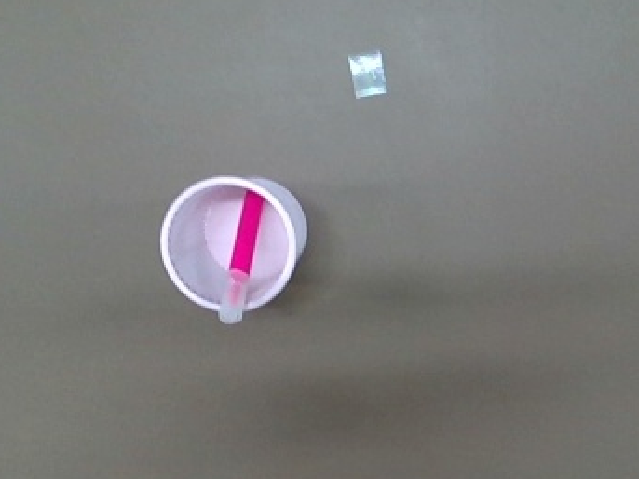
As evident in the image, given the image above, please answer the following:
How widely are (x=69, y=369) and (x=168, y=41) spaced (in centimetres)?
27.6

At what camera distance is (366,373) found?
1.908 feet

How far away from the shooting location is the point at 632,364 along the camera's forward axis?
55.7cm

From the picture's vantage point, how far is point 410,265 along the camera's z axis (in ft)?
1.841

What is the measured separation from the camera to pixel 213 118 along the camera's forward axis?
0.558m

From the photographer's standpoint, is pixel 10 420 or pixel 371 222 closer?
pixel 371 222

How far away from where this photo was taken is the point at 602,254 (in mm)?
545

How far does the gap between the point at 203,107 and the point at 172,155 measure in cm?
4.5

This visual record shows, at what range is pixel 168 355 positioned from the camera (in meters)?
0.593

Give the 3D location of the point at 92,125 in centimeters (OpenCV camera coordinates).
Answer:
(-17.3, -8.6, 56.8)

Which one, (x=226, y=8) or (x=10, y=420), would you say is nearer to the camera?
(x=226, y=8)

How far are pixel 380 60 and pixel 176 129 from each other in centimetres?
16.4

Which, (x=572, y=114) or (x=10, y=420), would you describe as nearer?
(x=572, y=114)

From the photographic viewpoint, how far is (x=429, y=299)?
1.852ft

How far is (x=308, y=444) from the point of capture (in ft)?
1.959

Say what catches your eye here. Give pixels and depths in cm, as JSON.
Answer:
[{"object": "cup", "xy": [192, 248], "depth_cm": 51.8}]

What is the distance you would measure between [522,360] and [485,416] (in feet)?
0.183

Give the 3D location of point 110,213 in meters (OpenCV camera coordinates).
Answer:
(-0.162, -0.020, 0.577)
